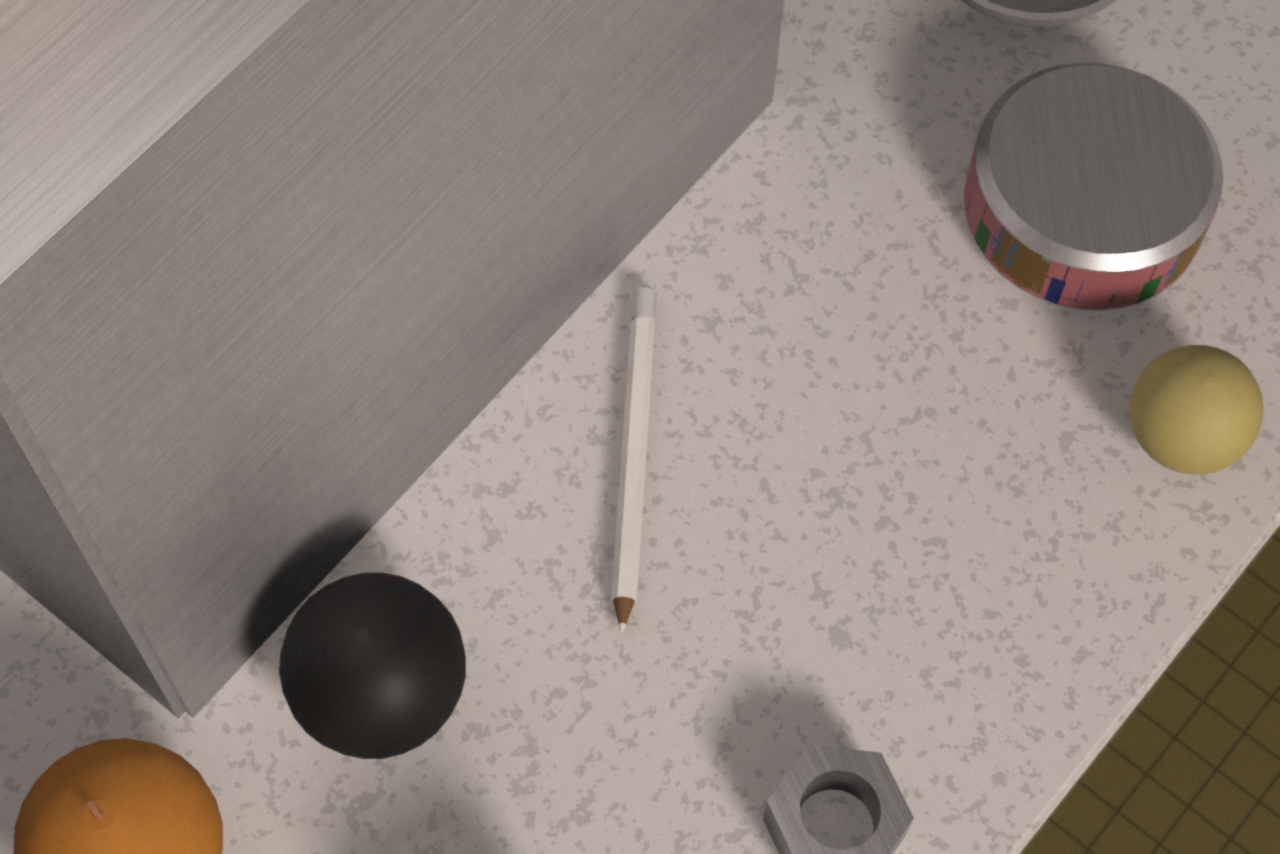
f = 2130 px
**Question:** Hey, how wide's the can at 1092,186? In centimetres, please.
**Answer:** About 8.3 centimeters, judging by the image.

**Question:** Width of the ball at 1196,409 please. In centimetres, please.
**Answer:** I'd put it at 4.2 centimeters.

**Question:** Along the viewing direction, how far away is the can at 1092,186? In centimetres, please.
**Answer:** Its depth is about 72.2 centimeters.

